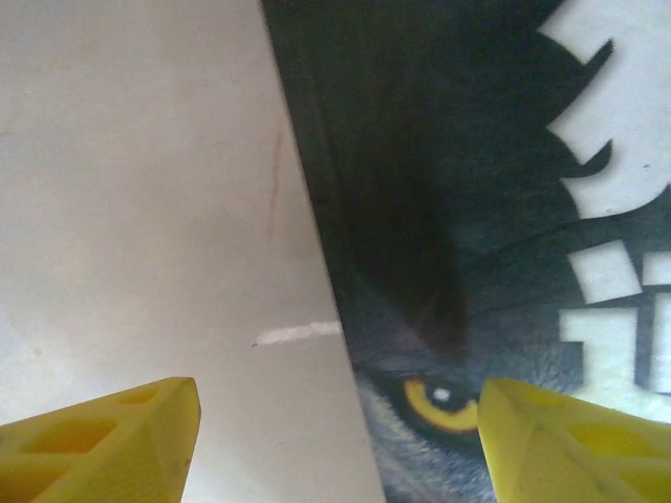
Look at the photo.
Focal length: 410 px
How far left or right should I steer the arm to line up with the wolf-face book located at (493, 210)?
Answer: For the wolf-face book located at (493, 210): 3.1 centimetres to the right.
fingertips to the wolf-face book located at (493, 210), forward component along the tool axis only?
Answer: 1.0 centimetres more.
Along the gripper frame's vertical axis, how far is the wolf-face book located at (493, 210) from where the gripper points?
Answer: The TCP, moving up or down in the tool frame to center on the wolf-face book located at (493, 210), needs to go 4.2 centimetres up.
